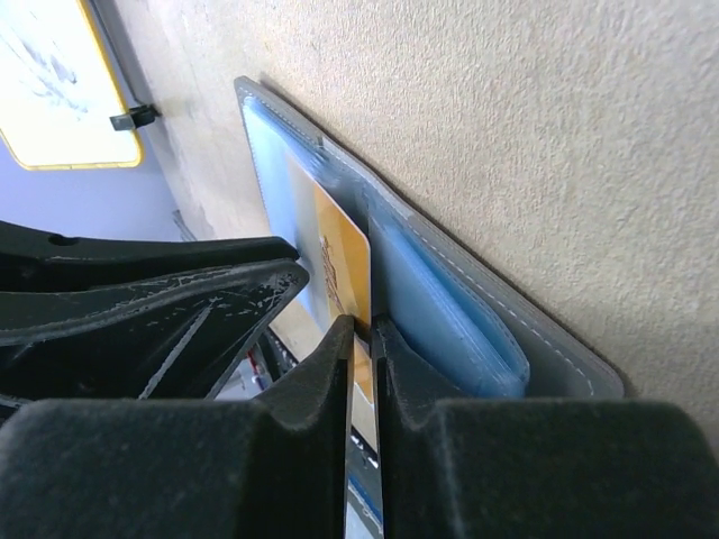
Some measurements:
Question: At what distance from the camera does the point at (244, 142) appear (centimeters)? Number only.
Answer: 21.6

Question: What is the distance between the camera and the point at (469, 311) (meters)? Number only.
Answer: 0.100

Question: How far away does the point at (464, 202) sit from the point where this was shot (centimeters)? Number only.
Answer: 9.5

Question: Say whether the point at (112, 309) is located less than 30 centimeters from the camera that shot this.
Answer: yes

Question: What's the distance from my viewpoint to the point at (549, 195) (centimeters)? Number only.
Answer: 7.5

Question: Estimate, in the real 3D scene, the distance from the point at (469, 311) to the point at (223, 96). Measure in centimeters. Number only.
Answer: 17.8

